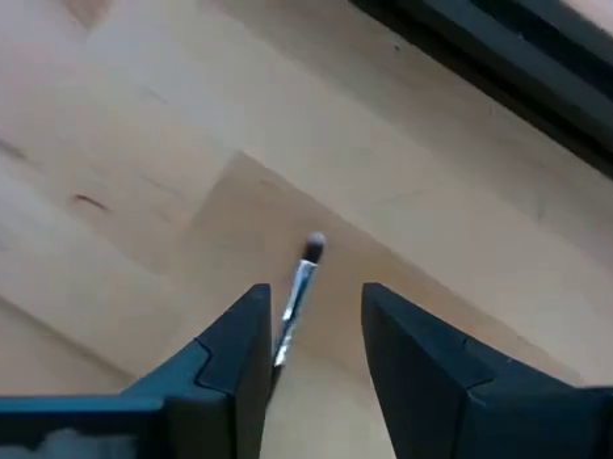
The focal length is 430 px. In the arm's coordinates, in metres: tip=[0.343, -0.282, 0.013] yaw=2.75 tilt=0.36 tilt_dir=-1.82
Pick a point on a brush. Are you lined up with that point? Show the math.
Brush: at (314, 247)
Where the gripper would land: (322, 295)
Gap right in the image ~ -0.003 m
Gap up in the image ~ 0.014 m
Image right, in the arm's axes = (cos(yaw), sin(yaw)) = (cos(2.75), sin(2.75)) = (-0.924, 0.382)
Image up, in the arm's axes = (-sin(yaw), cos(yaw)) = (-0.382, -0.924)
Move = gap right * image right + gap up * image up = -0.003 * (-0.924, 0.382) + 0.014 * (-0.382, -0.924) = (-0.003, -0.014) m
Goal = tip + move = (0.343, -0.282) + (-0.003, -0.014) = (0.340, -0.296) m
Distance to move = sqrt((-0.003)**2 + (-0.014)**2) = 0.014 m
Lined up (within 0.02 m)? 0.014 < 0.02, so yes
